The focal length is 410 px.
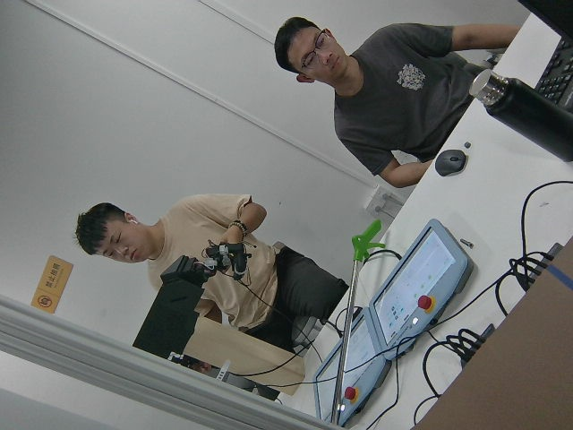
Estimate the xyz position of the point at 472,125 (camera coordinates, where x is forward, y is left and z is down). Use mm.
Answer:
(1098, -490, -233)

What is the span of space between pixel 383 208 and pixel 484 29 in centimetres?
129.8

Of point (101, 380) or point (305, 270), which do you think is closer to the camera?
point (101, 380)

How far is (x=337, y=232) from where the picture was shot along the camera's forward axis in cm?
258.7

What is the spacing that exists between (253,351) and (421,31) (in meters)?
1.21

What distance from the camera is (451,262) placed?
0.87m

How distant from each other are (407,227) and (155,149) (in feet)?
5.49

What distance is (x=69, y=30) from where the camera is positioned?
7.113ft

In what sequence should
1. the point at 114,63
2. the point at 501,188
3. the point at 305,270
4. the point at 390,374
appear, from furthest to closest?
1. the point at 114,63
2. the point at 305,270
3. the point at 390,374
4. the point at 501,188

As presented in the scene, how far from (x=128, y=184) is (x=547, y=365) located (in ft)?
7.62

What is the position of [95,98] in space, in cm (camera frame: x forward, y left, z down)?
(227.3, 105.6, -63.5)

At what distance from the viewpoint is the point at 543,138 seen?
707mm

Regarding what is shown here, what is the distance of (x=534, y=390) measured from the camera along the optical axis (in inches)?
19.35

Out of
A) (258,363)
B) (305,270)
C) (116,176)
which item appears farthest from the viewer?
(116,176)

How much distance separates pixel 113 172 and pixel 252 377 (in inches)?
62.20

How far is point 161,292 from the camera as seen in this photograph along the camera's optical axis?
1.24 m

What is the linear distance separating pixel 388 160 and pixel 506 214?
764 millimetres

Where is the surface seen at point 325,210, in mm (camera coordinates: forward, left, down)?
(2535, -232, -22)

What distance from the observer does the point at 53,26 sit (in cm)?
216.2

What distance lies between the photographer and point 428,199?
3.727ft

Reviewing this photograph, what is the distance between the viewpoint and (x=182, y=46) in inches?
87.12

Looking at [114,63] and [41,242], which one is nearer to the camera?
[114,63]

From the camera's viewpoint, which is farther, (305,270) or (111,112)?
(111,112)
